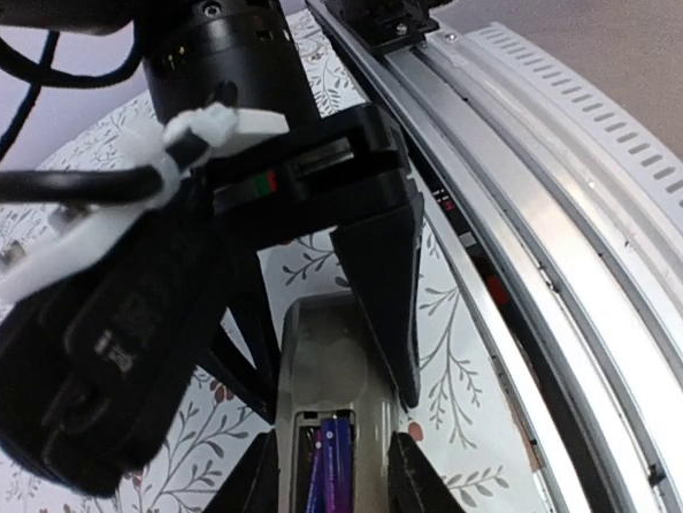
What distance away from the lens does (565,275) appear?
156 mm

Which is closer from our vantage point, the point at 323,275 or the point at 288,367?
the point at 288,367

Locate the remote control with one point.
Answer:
(327, 370)

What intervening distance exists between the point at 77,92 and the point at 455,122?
599 mm

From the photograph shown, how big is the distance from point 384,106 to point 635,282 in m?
0.22

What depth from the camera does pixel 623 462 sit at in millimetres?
106

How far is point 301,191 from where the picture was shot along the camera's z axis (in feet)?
0.33

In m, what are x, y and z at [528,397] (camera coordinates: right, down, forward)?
(0.076, 0.057, 0.141)

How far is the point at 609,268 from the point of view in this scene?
0.15 meters

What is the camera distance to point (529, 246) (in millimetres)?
172

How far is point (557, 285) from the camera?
0.16 meters

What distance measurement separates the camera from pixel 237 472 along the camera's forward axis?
0.240ft

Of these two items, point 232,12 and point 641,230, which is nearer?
point 232,12

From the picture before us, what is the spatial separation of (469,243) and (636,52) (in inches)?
8.95

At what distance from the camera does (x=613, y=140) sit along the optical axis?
7.17 inches

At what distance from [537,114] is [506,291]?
0.12 meters

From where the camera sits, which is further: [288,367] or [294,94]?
[288,367]

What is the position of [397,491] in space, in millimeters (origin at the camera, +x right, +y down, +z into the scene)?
(13, 56, 81)
